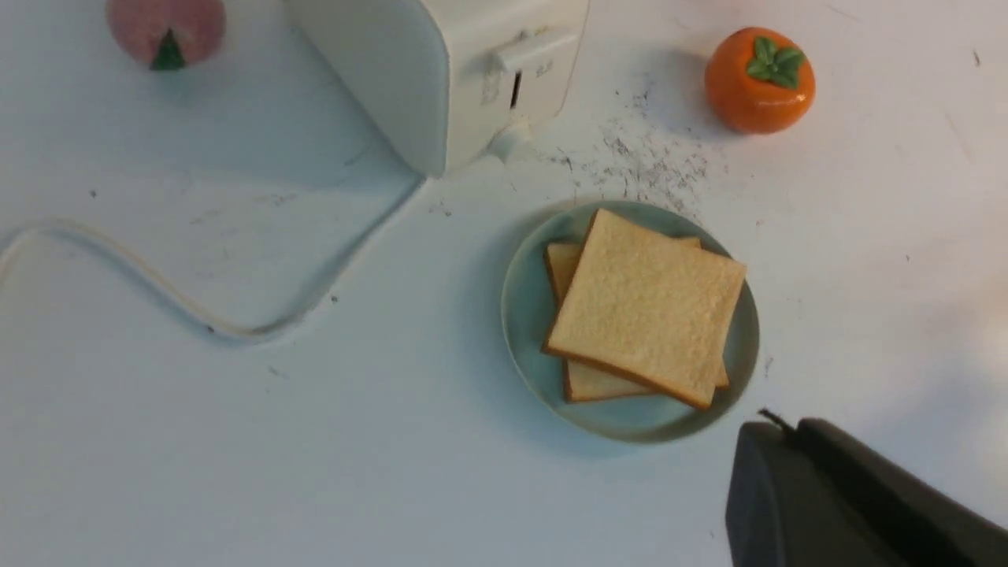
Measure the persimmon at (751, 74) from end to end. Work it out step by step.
Actual size ≈ 8.3 cm
Endpoints: (723, 42), (794, 122)
Size in pixels = sqrt((794 - 723)^2 + (122 - 42)^2) = 107 px
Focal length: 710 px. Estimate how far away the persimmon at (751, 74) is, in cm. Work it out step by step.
Depth = focal length * actual size / size in pixels = 710 * 8.3 / 107 = 55.1 cm
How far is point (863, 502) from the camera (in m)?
0.092
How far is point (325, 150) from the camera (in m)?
0.524
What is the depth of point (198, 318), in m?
0.457
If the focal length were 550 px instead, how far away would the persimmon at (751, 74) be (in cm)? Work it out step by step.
Depth = focal length * actual size / size in pixels = 550 * 8.3 / 107 = 42.7 cm
